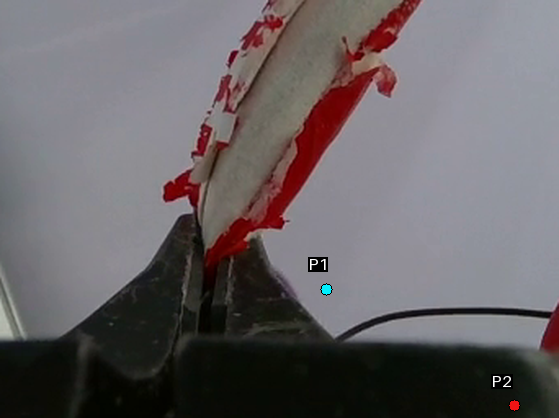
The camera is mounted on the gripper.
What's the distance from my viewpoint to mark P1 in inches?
30 inches

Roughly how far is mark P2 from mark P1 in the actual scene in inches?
29 inches

